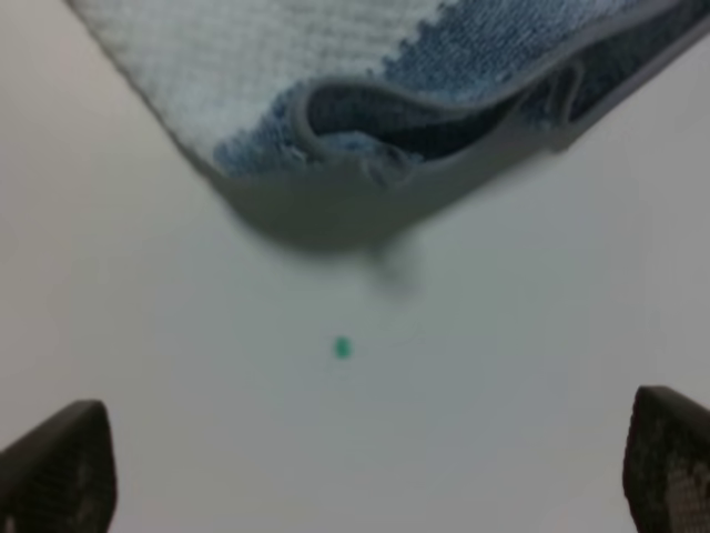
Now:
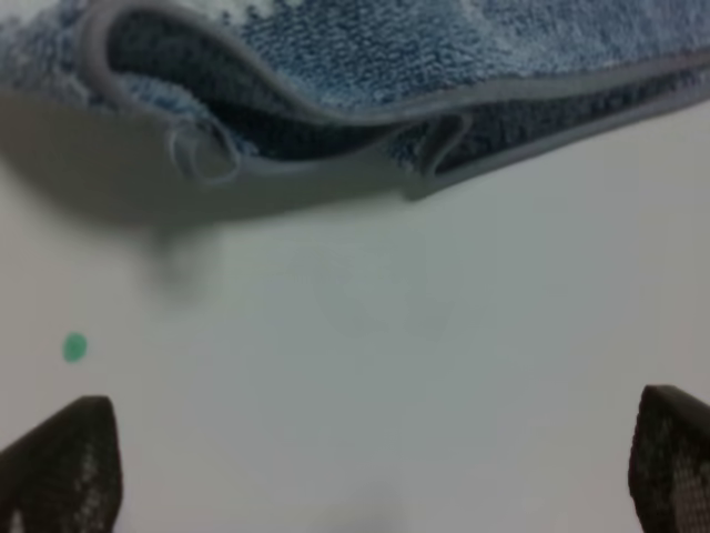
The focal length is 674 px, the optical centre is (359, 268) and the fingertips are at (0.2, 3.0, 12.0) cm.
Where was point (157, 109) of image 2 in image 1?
[348, 151]
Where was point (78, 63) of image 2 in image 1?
[294, 138]
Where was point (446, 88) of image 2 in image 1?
[549, 50]
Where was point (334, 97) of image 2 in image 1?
[465, 93]
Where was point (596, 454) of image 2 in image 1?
out of view
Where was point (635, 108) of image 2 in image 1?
out of view
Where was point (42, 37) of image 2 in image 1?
[268, 130]
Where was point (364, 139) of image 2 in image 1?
[498, 115]
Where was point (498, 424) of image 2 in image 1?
out of view
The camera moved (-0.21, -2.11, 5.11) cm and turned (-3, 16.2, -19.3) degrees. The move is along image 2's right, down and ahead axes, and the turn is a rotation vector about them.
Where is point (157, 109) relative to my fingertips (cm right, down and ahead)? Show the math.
Same point in image 1: (348, 151)
Lens distortion: small
Without the rotation = (348, 151) rotated by (3, -16.2, 19.3) degrees = (202, 80)
Parallax in x = 202 - 157 = 45 px
Pixels from centre = 202 - 359 = -157 px
Depth = (focal length * move right - pixels from centre * move ahead) / parallax = (674 * (-0.21) - (-157) * 5.11) / 45 = (-141.54 - (-802.27)) / 45 = 660.73 / 45 = 14.7 cm
Right of the camera = (x - centre x) * depth / focal length = (157 - 359) * 14.7 / 674 = -4.4 cm
Down from the camera = (y - centre y) * depth / focal length = (109 - 268) * 14.7 / 674 = -3.5 cm
Offset = (right, down, depth) - fingertips = (-4.4, -3.5, 14.7) - (0.2, 3.0, 12.0) = (-4.6, -6.5, 2.7) cm
Between the fingers? no
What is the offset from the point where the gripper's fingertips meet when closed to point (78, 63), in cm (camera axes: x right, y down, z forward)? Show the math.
Same point in image 1: (294, 138)
Lens distortion: small
Without the rotation = (294, 138) rotated by (3, -16.2, 19.3) degrees = (151, 44)
Parallax in x = 151 - 78 = 73 px
Pixels from centre = 151 - 359 = -208 px
Depth = (focal length * move right - pixels from centre * move ahead) / parallax = (674 * (-0.21) - (-208) * 5.11) / 73 = (-141.54 - (-1062.88)) / 73 = 921.34 / 73 = 12.6 cm
Right of the camera = (x - centre x) * depth / focal length = (78 - 359) * 12.6 / 674 = -5.3 cm
Down from the camera = (y - centre y) * depth / focal length = (63 - 268) * 12.6 / 674 = -3.8 cm
Offset = (right, down, depth) - fingertips = (-5.3, -3.8, 12.6) - (0.2, 3.0, 12.0) = (-5.5, -6.8, 0.6) cm
Between the fingers? no
